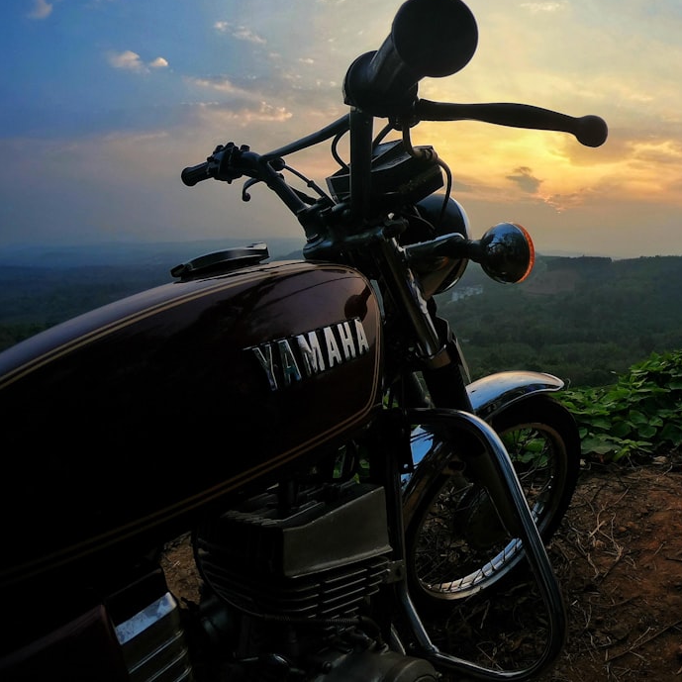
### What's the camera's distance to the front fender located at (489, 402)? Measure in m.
Roughly 1.46 metres

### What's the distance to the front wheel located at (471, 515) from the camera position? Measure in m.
Roughly 1.52 metres

